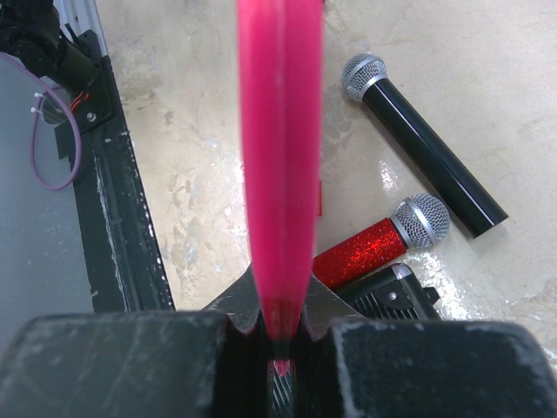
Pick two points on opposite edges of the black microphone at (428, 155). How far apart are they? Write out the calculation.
Real size ~ 22.3 cm
Edge pixels: (350, 59), (488, 229)
Size in the image = sqrt((488 - 350)**2 + (229 - 59)**2) = 219 px
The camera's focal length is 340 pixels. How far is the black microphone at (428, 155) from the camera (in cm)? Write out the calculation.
Depth = focal length * real size / size in the image = 340 * 22.3 / 219 = 34.6 cm
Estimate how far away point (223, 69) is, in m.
0.48
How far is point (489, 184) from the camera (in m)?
0.34
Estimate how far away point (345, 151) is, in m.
0.39
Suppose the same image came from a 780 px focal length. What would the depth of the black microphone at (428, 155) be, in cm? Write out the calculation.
Depth = focal length * real size / size in the image = 780 * 22.3 / 219 = 79.4 cm
